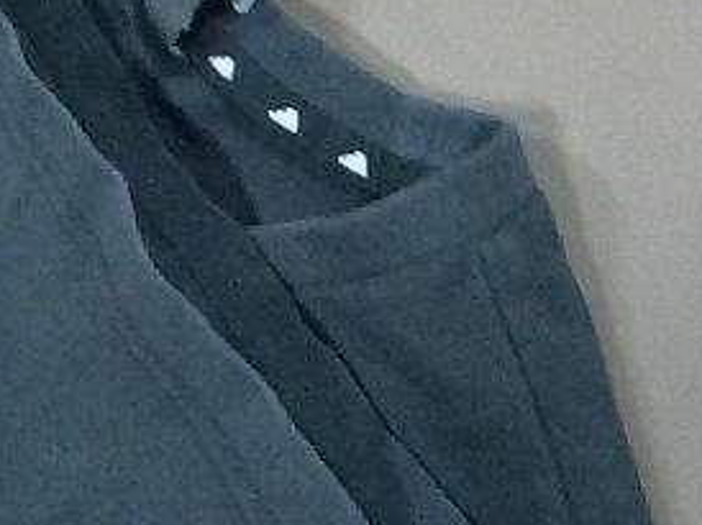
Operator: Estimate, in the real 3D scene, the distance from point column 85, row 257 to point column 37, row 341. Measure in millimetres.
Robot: 23 millimeters
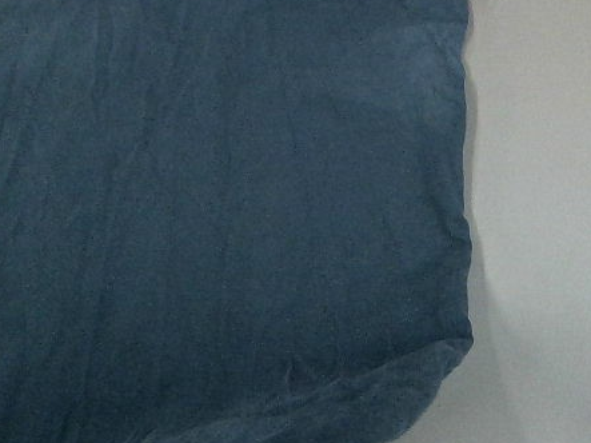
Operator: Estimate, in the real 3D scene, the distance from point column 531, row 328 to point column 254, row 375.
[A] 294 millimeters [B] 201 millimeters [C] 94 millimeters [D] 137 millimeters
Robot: [D]
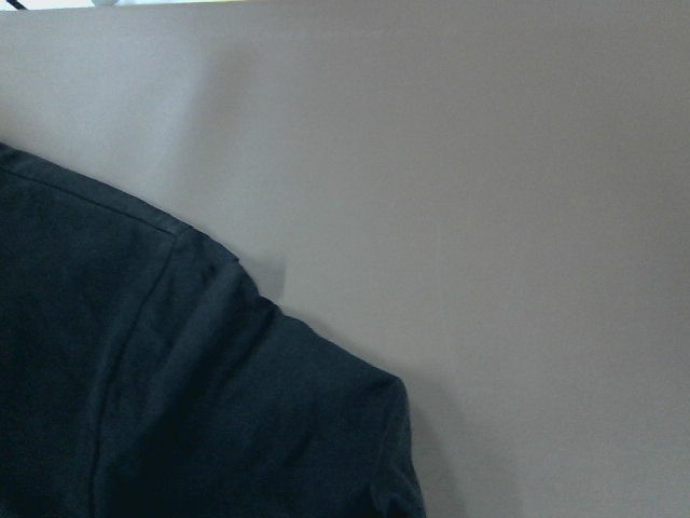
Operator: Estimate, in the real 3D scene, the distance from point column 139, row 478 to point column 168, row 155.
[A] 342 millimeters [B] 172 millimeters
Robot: [B]
